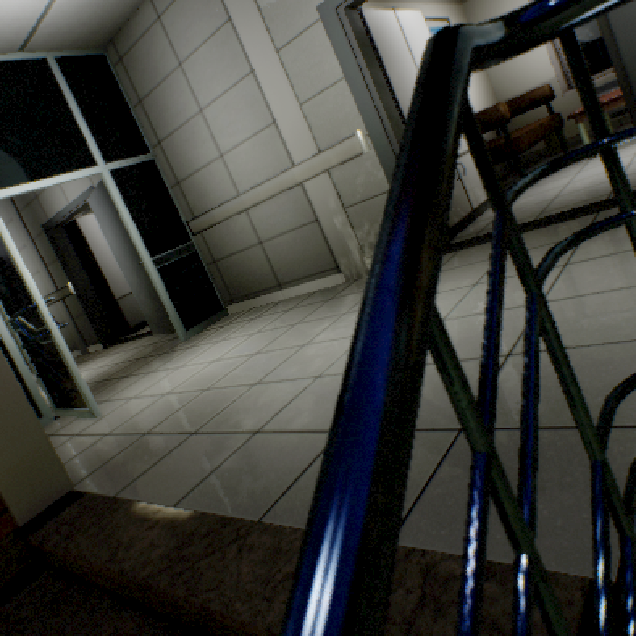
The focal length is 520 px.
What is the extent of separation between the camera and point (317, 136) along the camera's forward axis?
441 cm

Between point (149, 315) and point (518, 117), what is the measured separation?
20.8ft

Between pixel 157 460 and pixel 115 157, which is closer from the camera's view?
pixel 157 460

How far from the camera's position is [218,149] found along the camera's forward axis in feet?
16.7

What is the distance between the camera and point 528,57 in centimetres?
761

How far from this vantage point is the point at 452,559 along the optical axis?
1.21 metres

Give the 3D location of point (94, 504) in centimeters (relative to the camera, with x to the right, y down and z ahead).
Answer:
(-102, 83, 234)

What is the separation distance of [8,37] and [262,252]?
3061 mm

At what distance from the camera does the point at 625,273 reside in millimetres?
2332

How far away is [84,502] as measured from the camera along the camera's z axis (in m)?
2.41

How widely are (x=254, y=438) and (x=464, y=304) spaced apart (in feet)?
4.40

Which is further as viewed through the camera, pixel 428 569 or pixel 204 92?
pixel 204 92

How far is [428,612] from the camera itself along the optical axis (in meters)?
1.11

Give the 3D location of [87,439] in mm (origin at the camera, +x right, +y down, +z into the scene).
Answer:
(-1543, 802, 3428)

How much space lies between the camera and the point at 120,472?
2.60m

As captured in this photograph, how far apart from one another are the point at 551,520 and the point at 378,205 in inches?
137

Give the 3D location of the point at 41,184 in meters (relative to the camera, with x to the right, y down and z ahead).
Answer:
(-2.64, -1.27, 4.66)

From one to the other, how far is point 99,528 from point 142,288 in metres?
4.75

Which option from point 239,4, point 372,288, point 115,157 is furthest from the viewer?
point 115,157

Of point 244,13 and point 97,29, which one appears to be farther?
point 97,29

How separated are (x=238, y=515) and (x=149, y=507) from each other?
20.9 inches

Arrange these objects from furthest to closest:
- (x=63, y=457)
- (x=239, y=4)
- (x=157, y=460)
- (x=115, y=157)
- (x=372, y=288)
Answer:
(x=115, y=157), (x=239, y=4), (x=63, y=457), (x=157, y=460), (x=372, y=288)

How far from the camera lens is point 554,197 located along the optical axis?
454 cm
